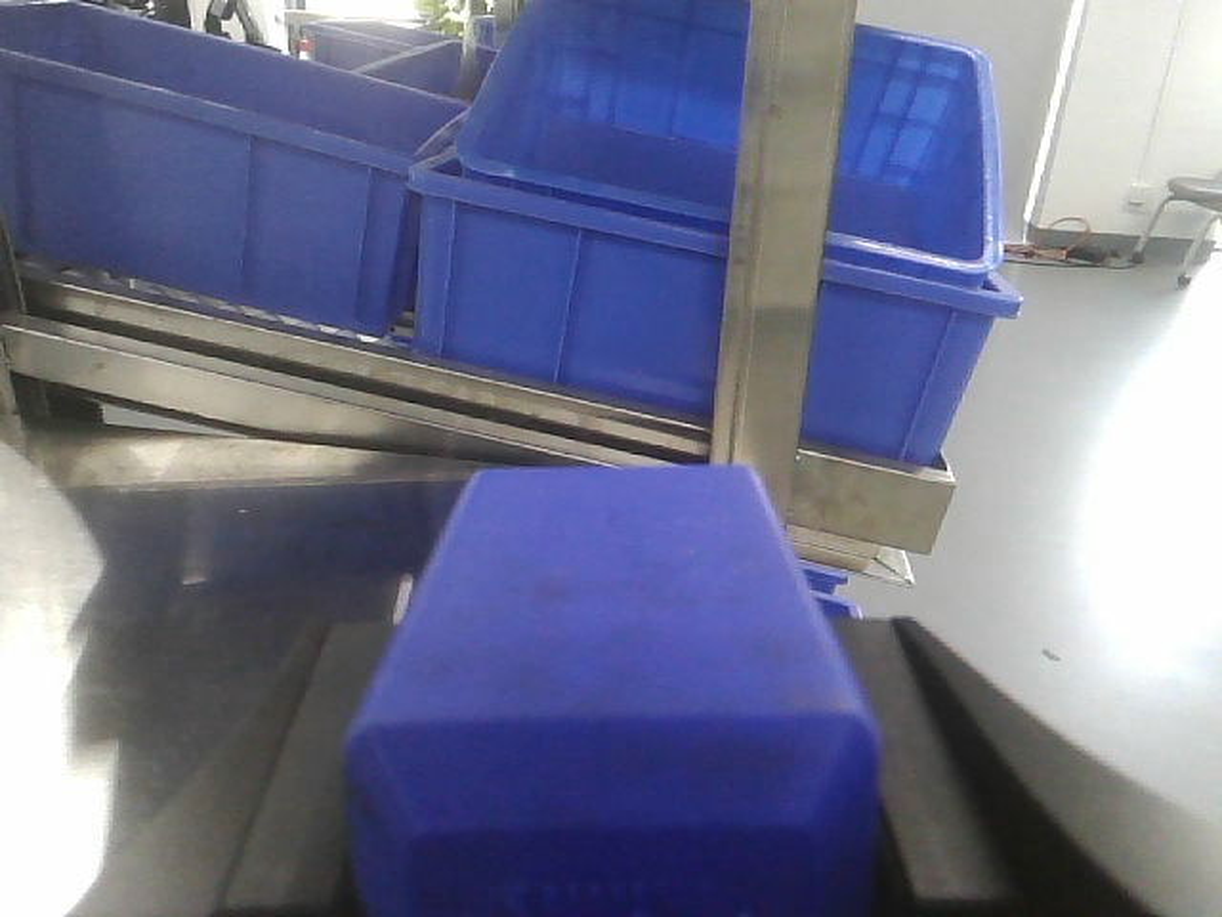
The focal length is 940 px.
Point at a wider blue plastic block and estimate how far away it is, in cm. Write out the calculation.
Location: (613, 721)
Endpoints: (369, 691), (860, 691)
Apparent size = 860 - 369 = 491 px
Actual size ≈ 3.9 cm
Depth = focal length * actual size / apparent size = 940 * 3.9 / 491 = 7.5 cm
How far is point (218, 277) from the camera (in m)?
0.817
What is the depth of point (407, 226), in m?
0.800
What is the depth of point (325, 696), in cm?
9.3
